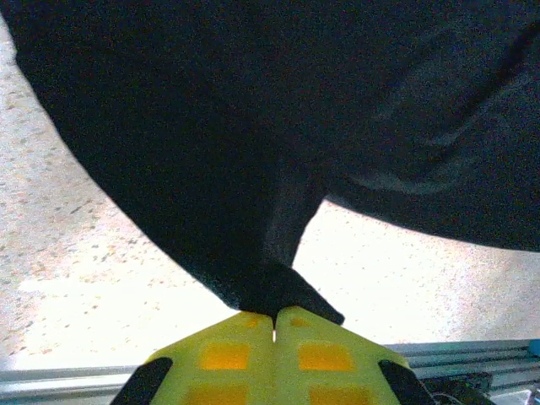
- real distance point x=49, y=207 to point x=208, y=63 (cm): 14
- depth at point x=336, y=248 (cm): 33
- point x=144, y=261 to point x=4, y=220 depth separation (cm): 4
- point x=208, y=63 compared to point x=493, y=292, nearer: point x=208, y=63
- Euclidean distance point x=336, y=248 to point x=38, y=23 (cm): 29
- direct distance point x=493, y=292–point x=144, y=261 (cm): 51
